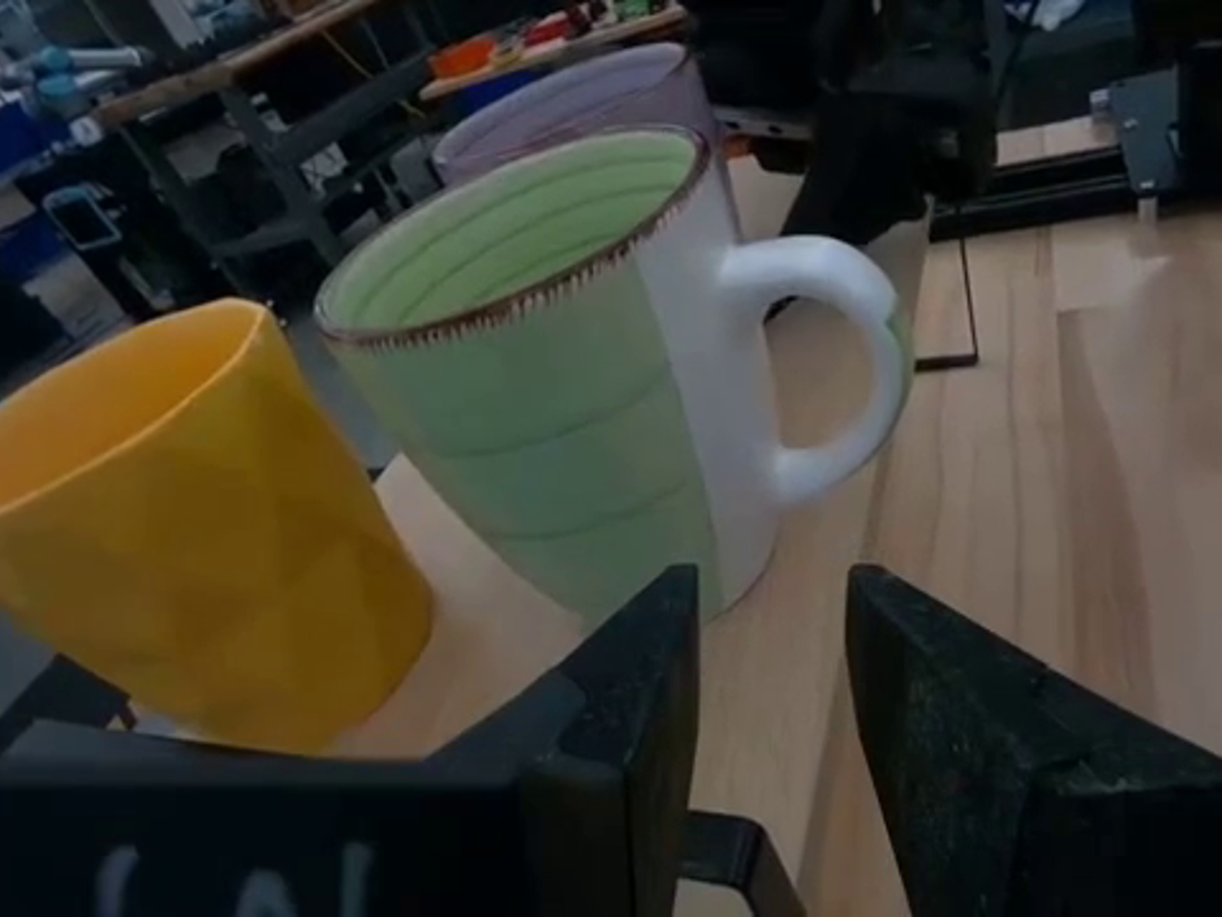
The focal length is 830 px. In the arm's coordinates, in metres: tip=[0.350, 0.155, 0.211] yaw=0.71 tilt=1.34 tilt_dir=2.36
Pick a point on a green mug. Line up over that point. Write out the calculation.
Green mug: at (543, 309)
Where the gripper would land: below the image
Gap right in the image ≈ -0.029 m
Gap up in the image ≈ 0.049 m
Image right, in the arm's axes = (cos(yaw), sin(yaw)) = (cos(0.71), sin(0.71)) = (0.758, 0.652)
Image up, in the arm's axes = (-sin(yaw), cos(yaw)) = (-0.652, 0.758)
Move = gap right × image right + gap up × image up = -0.029 × (0.758, 0.652) + 0.049 × (-0.652, 0.758) = (-0.054, 0.018) m
Target = tip + move = (0.350, 0.155) + (-0.054, 0.018) = (0.296, 0.173) m
Length of the move = √((-0.054)² + 0.018²) = 0.057 m
Lined up to begin with (within 0.02 m)? 0.057 ≥ 0.02, so no
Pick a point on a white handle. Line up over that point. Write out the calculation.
White handle: at (803, 266)
Where the gripper would land: below the image
Gap right in the image ≈ 0.013 m
Gap up in the image ≈ 0.070 m
Image right, in the arm's axes = (cos(yaw), sin(yaw)) = (cos(0.71), sin(0.71)) = (0.758, 0.652)
Image up, in the arm's axes = (-sin(yaw), cos(yaw)) = (-0.652, 0.758)
Move = gap right × image right + gap up × image up = 0.013 × (0.758, 0.652) + 0.070 × (-0.652, 0.758) = (-0.036, 0.062) m
Target = tip + move = (0.350, 0.155) + (-0.036, 0.062) = (0.314, 0.217) m
Length of the move = √((-0.036)² + 0.062²) = 0.072 m
Lined up to begin with (within 0.02 m)? 0.072 ≥ 0.02, so no
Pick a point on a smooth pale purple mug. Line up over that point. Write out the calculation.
Smooth pale purple mug: at (635, 87)
Where the gripper would land: below the image
Gap right in the image ≈ -0.031 m
Gap up in the image ≈ 0.254 m
Image right, in the arm's axes = (cos(yaw), sin(yaw)) = (cos(0.71), sin(0.71)) = (0.758, 0.652)
Image up, in the arm's axes = (-sin(yaw), cos(yaw)) = (-0.652, 0.758)
Move = gap right × image right + gap up × image up = -0.031 × (0.758, 0.652) + 0.254 × (-0.652, 0.758) = (-0.189, 0.172) m
Target = tip + move = (0.350, 0.155) + (-0.189, 0.172) = (0.161, 0.327) m
Length of the move = √((-0.189)² + 0.172²) = 0.256 m
Lined up to begin with (within 0.02 m)? 0.256 ≥ 0.02, so no
